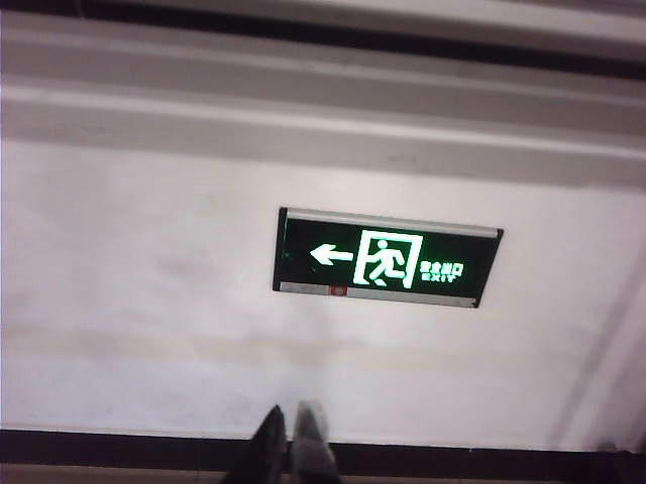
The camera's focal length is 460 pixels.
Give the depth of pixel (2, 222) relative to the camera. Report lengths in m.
0.364 meters
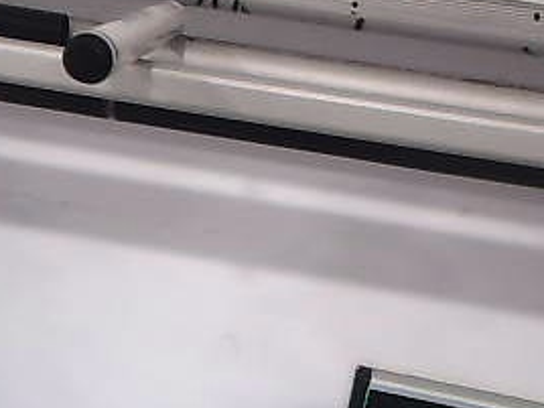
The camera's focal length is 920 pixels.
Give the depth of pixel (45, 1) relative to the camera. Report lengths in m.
0.391 meters
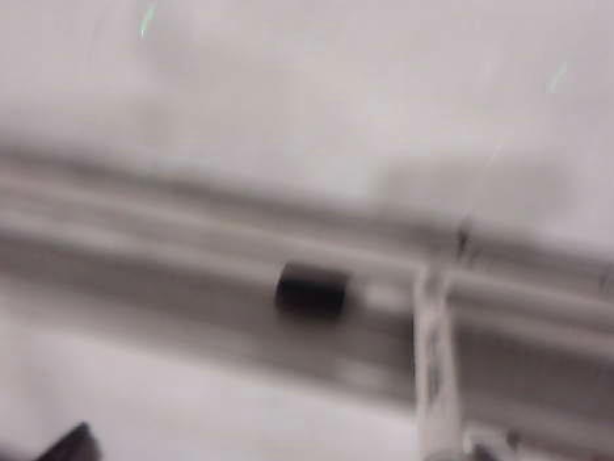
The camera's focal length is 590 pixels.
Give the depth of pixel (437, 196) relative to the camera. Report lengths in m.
0.269 meters
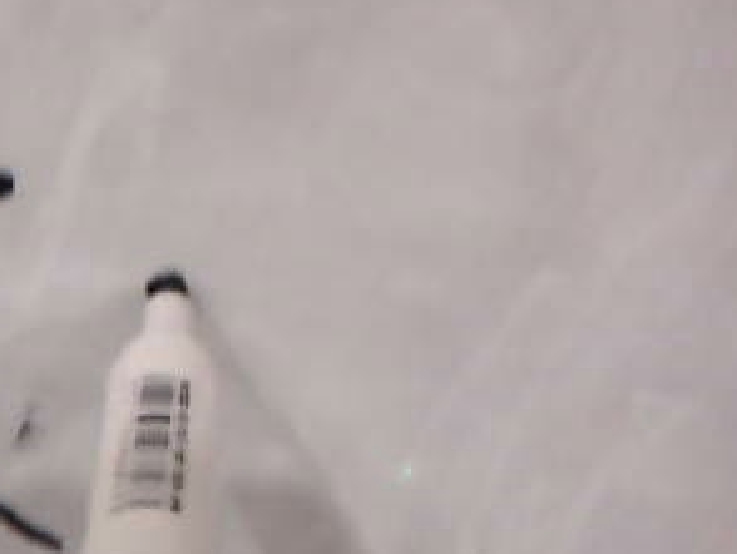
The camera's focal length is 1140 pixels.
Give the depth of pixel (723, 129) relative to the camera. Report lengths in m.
0.161 meters
